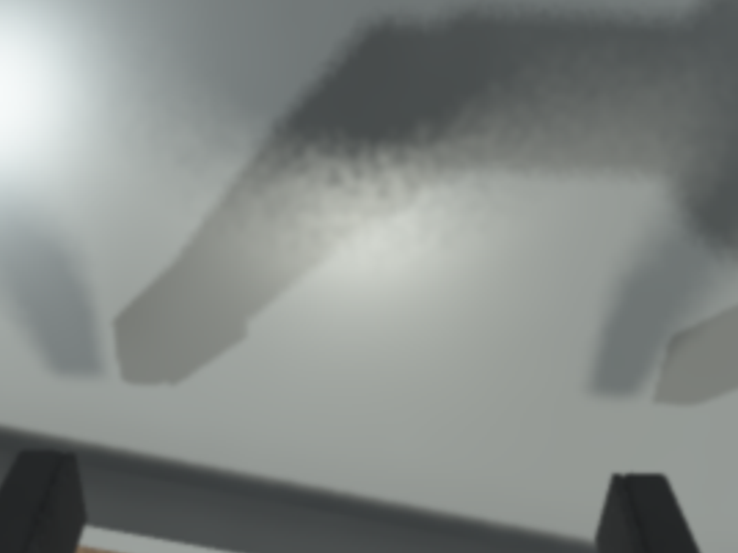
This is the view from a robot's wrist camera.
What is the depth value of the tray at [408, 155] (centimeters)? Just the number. 14.6
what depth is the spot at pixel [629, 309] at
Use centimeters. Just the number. 16.4
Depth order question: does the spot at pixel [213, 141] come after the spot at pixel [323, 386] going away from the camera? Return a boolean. False
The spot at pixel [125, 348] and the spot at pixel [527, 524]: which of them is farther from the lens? spot at pixel [527, 524]
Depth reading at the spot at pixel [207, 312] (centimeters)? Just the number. 16.5
